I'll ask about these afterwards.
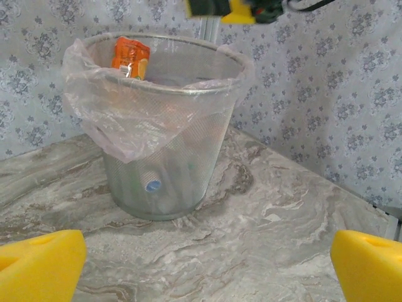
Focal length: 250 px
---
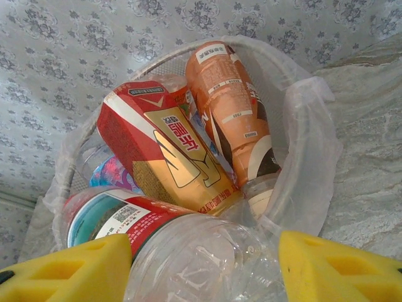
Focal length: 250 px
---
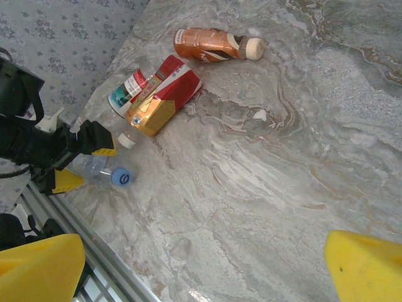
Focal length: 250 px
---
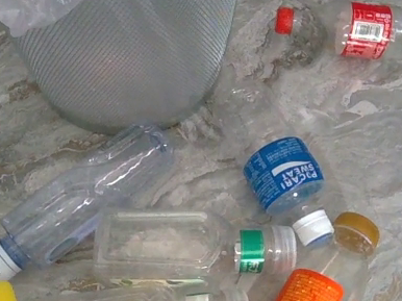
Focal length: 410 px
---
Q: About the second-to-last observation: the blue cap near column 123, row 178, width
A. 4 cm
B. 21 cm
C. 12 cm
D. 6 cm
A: A. 4 cm
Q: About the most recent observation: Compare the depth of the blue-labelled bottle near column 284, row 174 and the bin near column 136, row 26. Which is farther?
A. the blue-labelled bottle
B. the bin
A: A. the blue-labelled bottle
